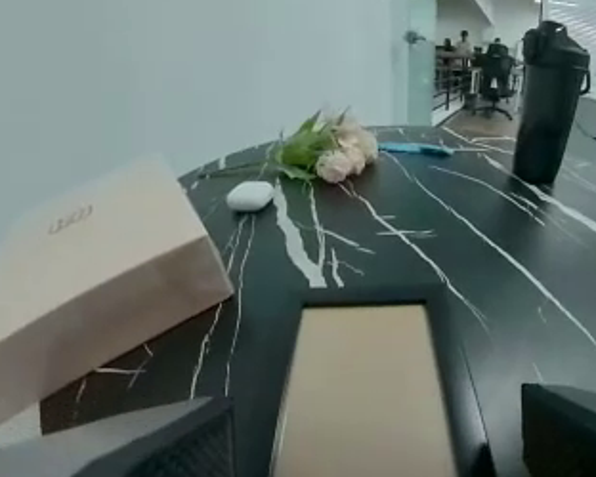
Prompt: Estimate the camera's range to point (x=371, y=329). Answer in centimetres.
Response: 17.5 cm.

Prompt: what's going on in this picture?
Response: a dark table with white veining holds a pale box, some flowers, a small white object, a blue item, a black bottle and a dark-framed tan panel, with an office area in the background.

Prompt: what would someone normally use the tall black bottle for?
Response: it's for carrying and drinking liquids.

Prompt: Roughly how far is the black marbled table located at (x=570, y=269) from point (x=553, y=107) in the actual scene? Answer in centimetres.
Response: 22.9 cm.

Prompt: Give the depth of the black flask located at (x=549, y=107) relative to the camera. Answer in centimetres.
Response: 25.3 cm.

Prompt: how far away is the black marbled table located at (x=570, y=269) from the camera in this shot
Answer in centimetres.
Response: 16.9 cm.

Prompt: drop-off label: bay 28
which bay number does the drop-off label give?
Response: bay 28

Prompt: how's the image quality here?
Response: it's a bit soft and low-res, but bright enough to make things out.

